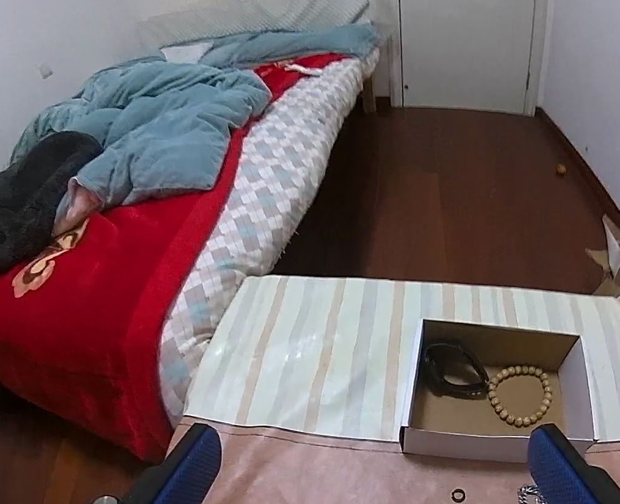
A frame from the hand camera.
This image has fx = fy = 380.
Q: How long would a straight line from the surface at column 250, row 374 to the surface at column 334, row 219 be in centimeters? Round it. Say it as you would aloud.
A: One hundred one centimetres.
Q: Tell me the distance between the camera and the surface at column 210, row 329. Give it in centimeters. Round it. Say it as you would aloud.
A: Forty-eight centimetres.
Q: Taking the surface at column 161, row 211 as the closer one, how much farther is the surface at column 351, row 1 in centimeters? Round it. Say it as you would aloud.
A: One hundred six centimetres.
